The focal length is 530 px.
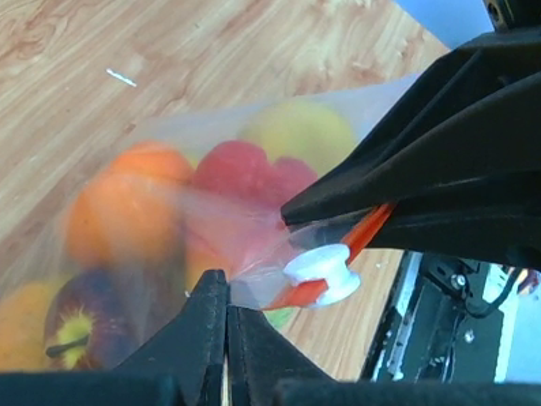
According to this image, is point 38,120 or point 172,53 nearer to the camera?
point 38,120

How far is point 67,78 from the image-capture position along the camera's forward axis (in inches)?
15.97

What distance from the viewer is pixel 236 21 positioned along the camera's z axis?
1.746ft

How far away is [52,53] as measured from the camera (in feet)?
1.342

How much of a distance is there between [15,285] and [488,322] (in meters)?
0.421

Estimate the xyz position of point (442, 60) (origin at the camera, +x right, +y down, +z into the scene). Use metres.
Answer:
(0.052, -0.043, 0.167)

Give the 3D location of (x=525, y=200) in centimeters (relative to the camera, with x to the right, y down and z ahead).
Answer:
(5.9, 0.0, 12.8)

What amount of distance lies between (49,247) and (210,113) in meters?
0.187

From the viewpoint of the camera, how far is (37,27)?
16.20 inches

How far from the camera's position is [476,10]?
0.728m

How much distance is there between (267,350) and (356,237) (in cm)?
7.3

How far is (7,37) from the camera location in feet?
1.293

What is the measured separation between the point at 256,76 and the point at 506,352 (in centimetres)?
35.3

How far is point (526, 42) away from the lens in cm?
12.8

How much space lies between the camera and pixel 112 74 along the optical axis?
42.9 centimetres

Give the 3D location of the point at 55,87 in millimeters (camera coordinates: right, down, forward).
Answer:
(-165, -88, 397)

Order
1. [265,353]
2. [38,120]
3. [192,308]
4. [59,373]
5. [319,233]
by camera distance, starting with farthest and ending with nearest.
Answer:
[38,120], [319,233], [192,308], [265,353], [59,373]

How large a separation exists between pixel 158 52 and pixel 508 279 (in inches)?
16.32

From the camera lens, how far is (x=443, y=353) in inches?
18.74

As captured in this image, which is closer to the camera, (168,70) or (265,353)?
(265,353)

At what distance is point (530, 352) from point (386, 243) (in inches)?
17.90

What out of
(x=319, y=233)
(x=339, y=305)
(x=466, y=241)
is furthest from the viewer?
(x=339, y=305)

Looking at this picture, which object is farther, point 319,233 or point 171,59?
point 171,59
